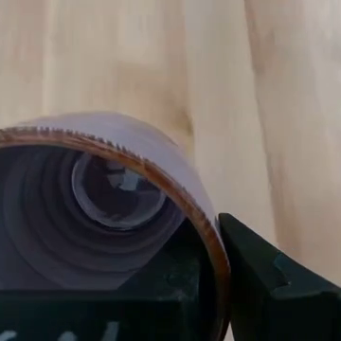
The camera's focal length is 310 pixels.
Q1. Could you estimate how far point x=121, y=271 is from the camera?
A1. 13.3 centimetres

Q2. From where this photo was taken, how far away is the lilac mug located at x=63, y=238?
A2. 13.3 centimetres

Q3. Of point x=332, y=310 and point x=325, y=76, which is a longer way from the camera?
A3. point x=325, y=76

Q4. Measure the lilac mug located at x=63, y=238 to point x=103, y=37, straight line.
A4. 13.9 centimetres

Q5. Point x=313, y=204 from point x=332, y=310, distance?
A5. 16.9 centimetres

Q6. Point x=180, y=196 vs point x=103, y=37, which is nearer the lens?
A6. point x=180, y=196

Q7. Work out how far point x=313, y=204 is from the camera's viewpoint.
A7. 19.3 centimetres

